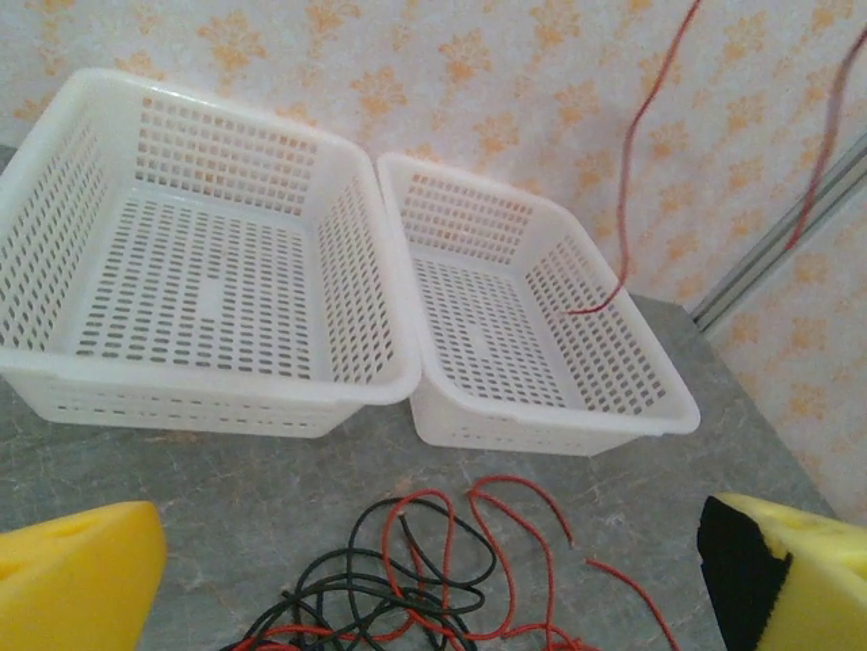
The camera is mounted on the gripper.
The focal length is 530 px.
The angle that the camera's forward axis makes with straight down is 53 deg.
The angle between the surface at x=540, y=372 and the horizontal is 0 deg.
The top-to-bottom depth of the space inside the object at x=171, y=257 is 9.9 centimetres.
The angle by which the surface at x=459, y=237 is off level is 78 deg.
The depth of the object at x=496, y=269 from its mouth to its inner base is 9.9 centimetres.
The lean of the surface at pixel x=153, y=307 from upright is 89 deg.
